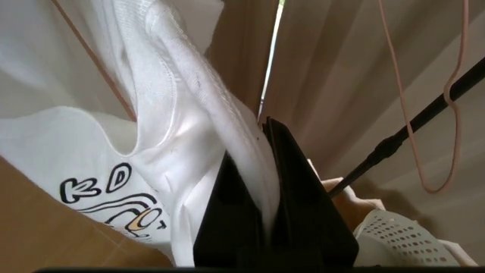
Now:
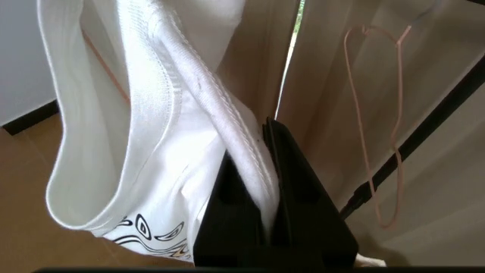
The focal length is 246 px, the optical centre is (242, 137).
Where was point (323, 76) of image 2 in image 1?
[318, 31]
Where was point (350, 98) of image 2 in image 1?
[351, 53]
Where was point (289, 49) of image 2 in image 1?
[279, 4]
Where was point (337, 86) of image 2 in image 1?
[336, 40]
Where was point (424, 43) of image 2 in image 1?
out of view
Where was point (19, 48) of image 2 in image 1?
out of view
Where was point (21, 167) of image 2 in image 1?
out of view
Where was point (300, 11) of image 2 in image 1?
out of view
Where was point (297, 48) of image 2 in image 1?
[288, 1]
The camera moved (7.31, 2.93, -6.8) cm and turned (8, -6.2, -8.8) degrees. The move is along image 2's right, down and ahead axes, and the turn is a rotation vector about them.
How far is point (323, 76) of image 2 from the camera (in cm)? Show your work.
In image 1: (318, 31)
Lens distortion: small
Corrected for the turn = (318, 31) rotated by (-8, 6.2, 8.8) degrees = (357, 81)
Parallax in x = 357 - 323 = 34 px
Pixels from centre = 357 - 242 = 115 px
Depth = (focal length × move right - pixels from centre × move ahead) / parallax = (246 × 7.31 - 115 × (-6.8)) / 34 = (1798.26 - (-782)) / 34 = 2580.26 / 34 = 75.9 cm
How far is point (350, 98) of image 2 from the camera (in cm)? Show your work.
In image 1: (351, 53)
Lens distortion: small
Corrected for the turn = (351, 53) rotated by (-8, 6.2, 8.8) degrees = (390, 106)
Parallax in x = 390 - 350 = 40 px
Pixels from centre = 390 - 242 = 148 px
Depth = (focal length × move right - pixels from centre × move ahead) / parallax = (246 × 7.31 - 148 × (-6.8)) / 40 = (1798.26 - (-1006.4)) / 40 = 2804.66 / 40 = 70.1 cm
